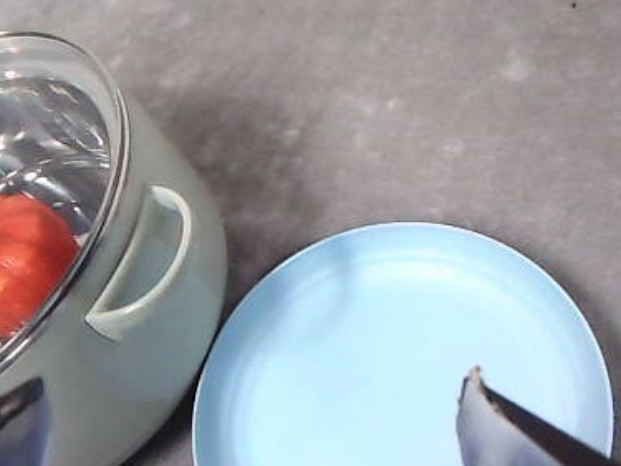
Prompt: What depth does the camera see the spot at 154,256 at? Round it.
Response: about 34 centimetres

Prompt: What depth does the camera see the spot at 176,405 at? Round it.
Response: about 39 centimetres

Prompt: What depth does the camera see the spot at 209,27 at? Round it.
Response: about 59 centimetres

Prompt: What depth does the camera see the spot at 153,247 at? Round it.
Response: about 34 centimetres

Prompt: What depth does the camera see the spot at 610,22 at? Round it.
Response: about 46 centimetres

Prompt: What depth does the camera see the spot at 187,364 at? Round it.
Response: about 39 centimetres

